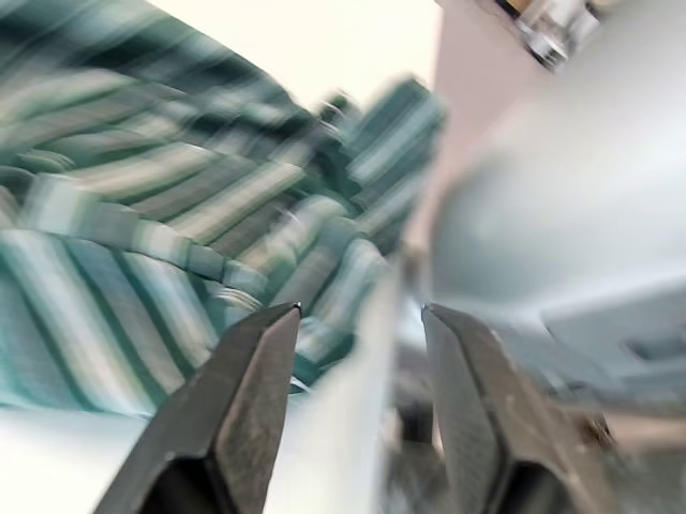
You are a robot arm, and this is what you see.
Q1. What is the distance between the spot at pixel (172, 306) and the striped cloth seen at (128, 235), measured point to point in cm?
A1. Close to 3.6 centimetres.

Q2. What is the distance between the spot at pixel (195, 302) and the spot at pixel (196, 297), measured point to point in cm?
A2. Somewhere around 0.3 centimetres.

Q3. Let me know the depth of the striped cloth seen at (128, 235). Answer in cm.
A3. I'd say 13.7 centimetres.

